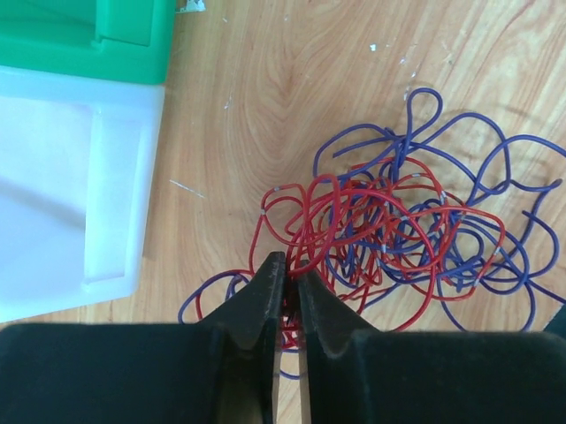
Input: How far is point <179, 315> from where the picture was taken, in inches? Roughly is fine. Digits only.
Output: 10
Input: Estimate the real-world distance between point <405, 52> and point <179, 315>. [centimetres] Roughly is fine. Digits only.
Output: 21
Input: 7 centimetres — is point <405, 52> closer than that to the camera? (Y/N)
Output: N
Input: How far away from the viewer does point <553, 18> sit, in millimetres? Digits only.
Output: 149
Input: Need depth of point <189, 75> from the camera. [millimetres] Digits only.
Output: 194
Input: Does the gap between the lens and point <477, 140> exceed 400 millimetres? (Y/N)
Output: N
